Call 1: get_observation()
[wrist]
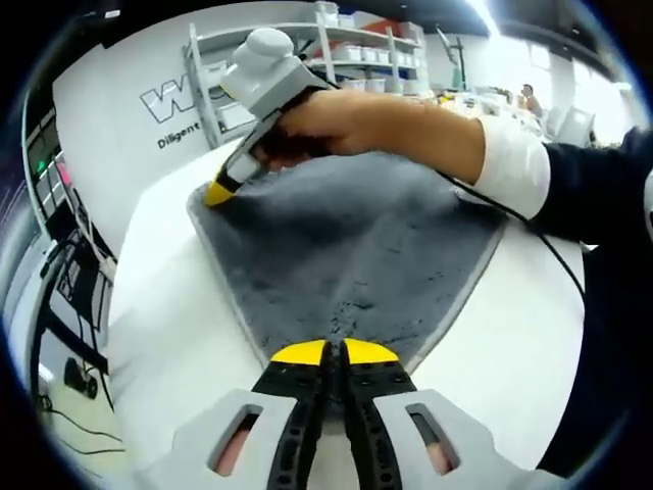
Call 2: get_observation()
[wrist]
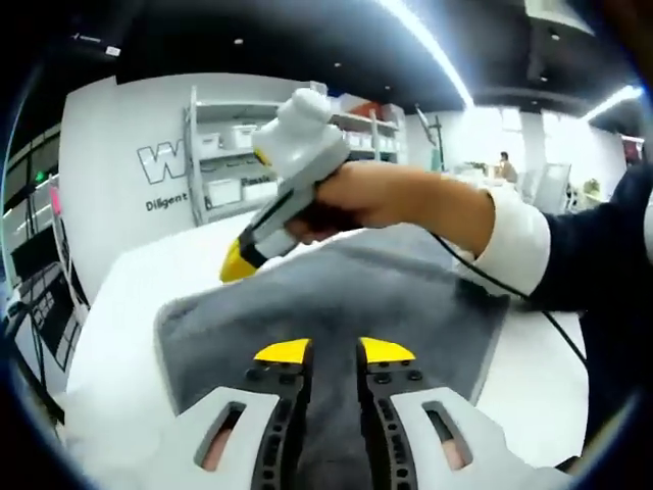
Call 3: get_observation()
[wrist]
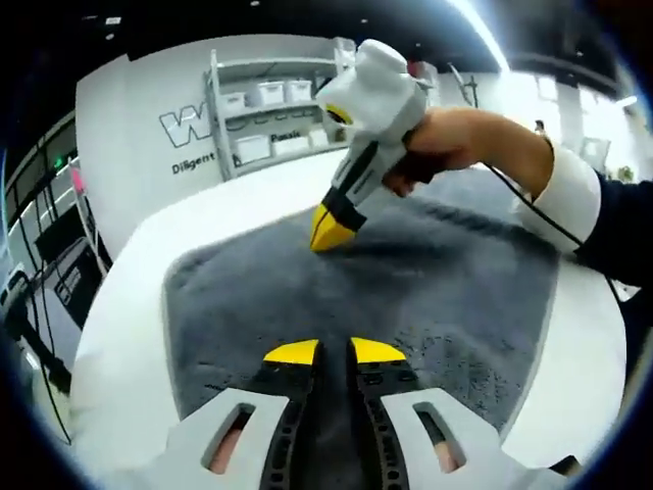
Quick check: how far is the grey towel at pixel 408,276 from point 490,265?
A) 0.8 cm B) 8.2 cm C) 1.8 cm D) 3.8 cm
B
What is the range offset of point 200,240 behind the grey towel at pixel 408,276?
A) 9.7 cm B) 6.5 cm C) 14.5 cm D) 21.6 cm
C
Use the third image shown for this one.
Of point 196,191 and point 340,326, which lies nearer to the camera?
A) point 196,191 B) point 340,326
B
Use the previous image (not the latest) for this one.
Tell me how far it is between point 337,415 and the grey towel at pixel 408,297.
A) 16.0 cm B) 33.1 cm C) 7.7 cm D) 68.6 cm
A
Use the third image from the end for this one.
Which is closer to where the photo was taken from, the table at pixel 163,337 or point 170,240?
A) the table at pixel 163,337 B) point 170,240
A
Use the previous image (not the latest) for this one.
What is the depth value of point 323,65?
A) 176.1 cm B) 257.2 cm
B
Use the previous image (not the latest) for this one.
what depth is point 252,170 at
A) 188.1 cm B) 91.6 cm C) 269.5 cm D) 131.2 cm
C
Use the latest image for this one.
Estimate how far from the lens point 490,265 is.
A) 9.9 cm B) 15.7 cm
B
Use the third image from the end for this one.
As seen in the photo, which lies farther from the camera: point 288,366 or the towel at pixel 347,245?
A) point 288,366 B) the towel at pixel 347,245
B
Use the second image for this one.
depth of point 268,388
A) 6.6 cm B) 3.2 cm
A
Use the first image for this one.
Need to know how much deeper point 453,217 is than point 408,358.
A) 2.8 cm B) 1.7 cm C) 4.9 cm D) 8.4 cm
D
